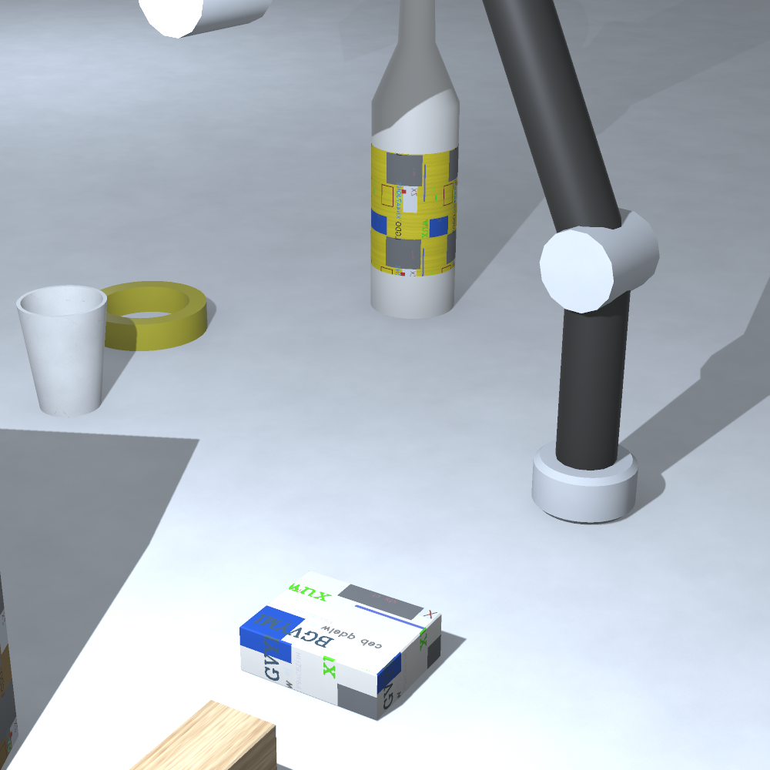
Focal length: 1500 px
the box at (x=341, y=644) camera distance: 82.0 cm
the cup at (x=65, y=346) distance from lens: 111.6 cm
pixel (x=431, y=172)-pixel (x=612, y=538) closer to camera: Pixel (x=612, y=538)
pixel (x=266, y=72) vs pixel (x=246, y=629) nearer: Pixel (x=246, y=629)
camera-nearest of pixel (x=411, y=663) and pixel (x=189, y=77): Pixel (x=411, y=663)
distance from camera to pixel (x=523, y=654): 86.4 cm
